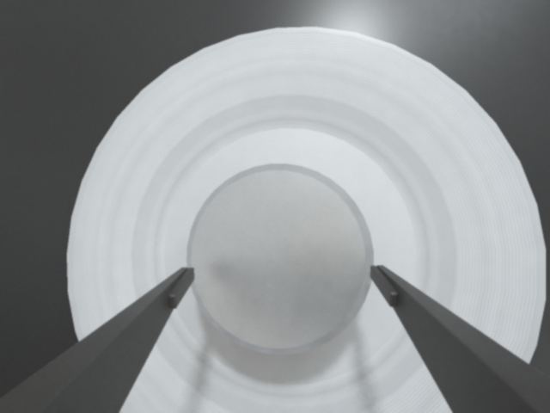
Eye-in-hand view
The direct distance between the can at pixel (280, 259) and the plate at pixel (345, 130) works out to 82 millimetres.
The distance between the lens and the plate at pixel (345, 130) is 171 millimetres.
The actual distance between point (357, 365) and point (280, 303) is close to 62 millimetres.
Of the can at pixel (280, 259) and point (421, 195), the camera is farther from point (421, 195).
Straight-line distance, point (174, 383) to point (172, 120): 144 millimetres.
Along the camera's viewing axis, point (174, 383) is 167 millimetres out.
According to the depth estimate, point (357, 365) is 161 millimetres from the camera.
